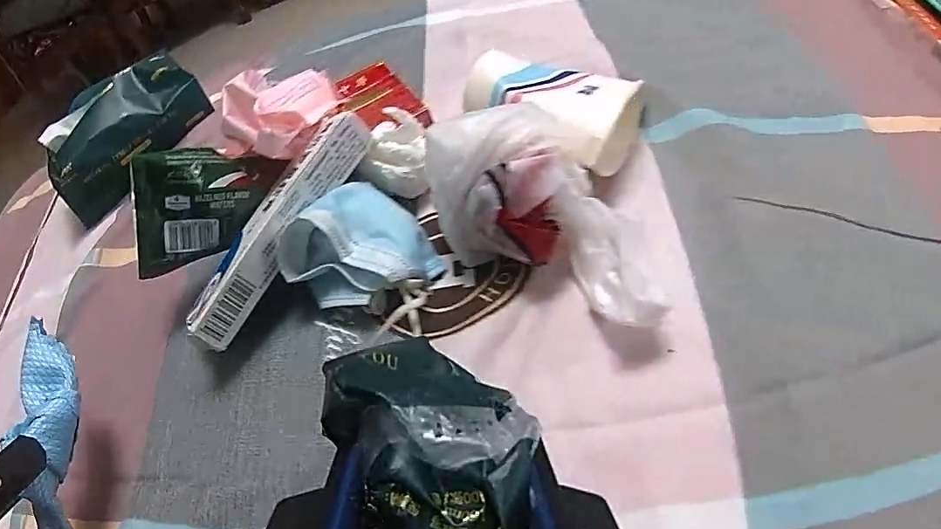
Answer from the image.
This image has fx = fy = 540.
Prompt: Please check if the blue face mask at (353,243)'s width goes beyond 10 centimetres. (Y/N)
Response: N

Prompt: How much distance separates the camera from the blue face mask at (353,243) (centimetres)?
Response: About 24.7 centimetres.

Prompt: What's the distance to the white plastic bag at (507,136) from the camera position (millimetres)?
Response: Maybe 212 millimetres.

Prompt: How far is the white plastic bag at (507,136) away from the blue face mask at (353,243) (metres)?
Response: Roughly 0.087 metres.

